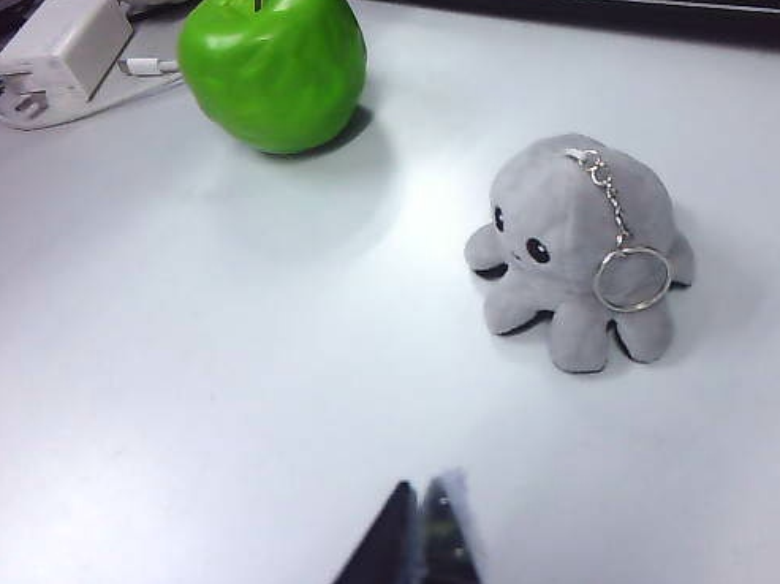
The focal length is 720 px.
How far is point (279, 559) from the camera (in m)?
0.216
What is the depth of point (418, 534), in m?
0.213
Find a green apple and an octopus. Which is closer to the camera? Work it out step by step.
Green apple: at (271, 53), depth ≈ 29.7 cm
Octopus: at (548, 238), depth ≈ 22.8 cm
Depths: 22.8 < 29.7
Closer: octopus
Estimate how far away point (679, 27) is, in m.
0.371
